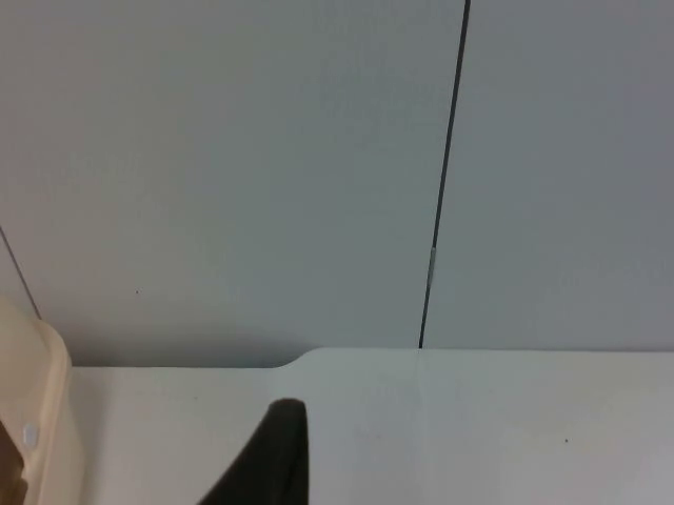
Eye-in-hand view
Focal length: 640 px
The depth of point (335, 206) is 55.3 centimetres.
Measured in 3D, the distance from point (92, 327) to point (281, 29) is 39.5 centimetres.
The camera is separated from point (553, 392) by 66.0 centimetres.
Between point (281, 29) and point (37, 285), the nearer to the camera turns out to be point (281, 29).
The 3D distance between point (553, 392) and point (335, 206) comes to 30.5 centimetres.
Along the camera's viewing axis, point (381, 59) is 45.3 centimetres out.
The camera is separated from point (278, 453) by 9.3 centimetres.
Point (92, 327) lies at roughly 68.0 centimetres from the camera.
